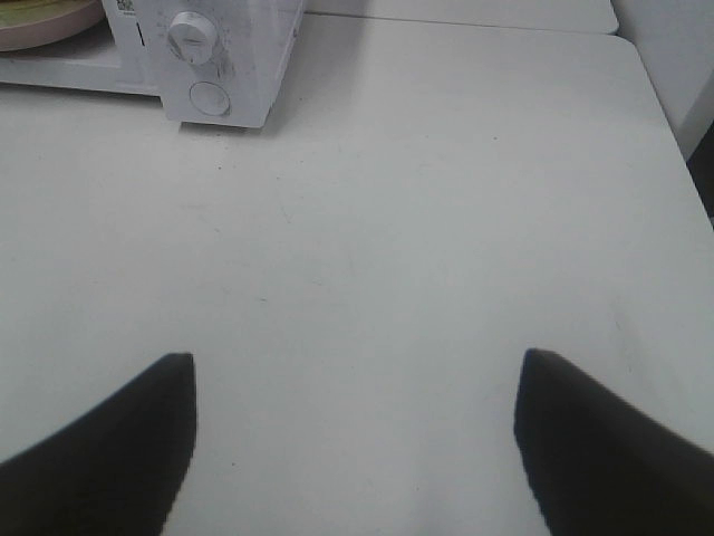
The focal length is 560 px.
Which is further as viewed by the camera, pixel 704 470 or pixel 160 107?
pixel 160 107

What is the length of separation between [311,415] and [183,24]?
307 mm

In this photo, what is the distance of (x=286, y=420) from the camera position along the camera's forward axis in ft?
1.19

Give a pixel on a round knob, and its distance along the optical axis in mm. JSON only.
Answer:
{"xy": [192, 37], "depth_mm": 438}

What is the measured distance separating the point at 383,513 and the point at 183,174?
0.33 meters

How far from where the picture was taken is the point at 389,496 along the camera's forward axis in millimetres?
336

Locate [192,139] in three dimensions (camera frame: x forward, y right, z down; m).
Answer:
(0.536, -0.158, -0.103)

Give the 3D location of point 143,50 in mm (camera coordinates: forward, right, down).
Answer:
(482, -183, -167)

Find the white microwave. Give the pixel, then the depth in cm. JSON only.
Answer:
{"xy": [251, 67], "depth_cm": 47.3}

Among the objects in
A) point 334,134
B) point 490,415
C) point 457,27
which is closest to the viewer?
point 490,415

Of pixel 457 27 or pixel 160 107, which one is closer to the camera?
pixel 160 107

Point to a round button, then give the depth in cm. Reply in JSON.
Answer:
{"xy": [209, 99], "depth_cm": 50.3}

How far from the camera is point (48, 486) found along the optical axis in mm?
69

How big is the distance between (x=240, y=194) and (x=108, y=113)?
17.9cm

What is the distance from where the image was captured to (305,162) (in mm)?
521

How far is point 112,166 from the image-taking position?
0.51 m

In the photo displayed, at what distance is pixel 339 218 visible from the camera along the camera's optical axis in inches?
18.80

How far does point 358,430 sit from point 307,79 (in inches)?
15.36

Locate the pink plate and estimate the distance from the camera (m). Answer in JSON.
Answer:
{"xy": [39, 25], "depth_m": 0.512}

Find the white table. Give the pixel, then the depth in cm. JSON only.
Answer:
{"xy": [424, 223], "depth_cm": 47.6}

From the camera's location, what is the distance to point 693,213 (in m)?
0.50

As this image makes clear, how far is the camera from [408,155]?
53.2 centimetres
